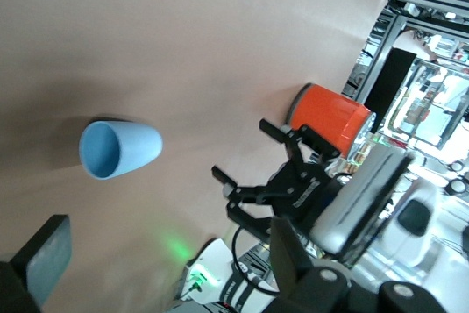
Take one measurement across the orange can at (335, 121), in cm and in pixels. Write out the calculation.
Actual span ≈ 22.2 cm
Endpoints: (294, 99), (364, 136)
Span in the image = √((364 - 294)² + (136 - 99)²) = 79 px
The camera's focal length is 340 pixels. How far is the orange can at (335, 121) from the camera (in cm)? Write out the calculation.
Distance = focal length · actual span / span in the image = 340 · 22.2 / 79 = 95.5 cm
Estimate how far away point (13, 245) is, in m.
0.459
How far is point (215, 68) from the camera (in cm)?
64.6
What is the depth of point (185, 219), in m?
0.835
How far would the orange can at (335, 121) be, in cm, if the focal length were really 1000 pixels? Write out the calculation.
Distance = focal length · actual span / span in the image = 1000 · 22.2 / 79 = 281.0 cm
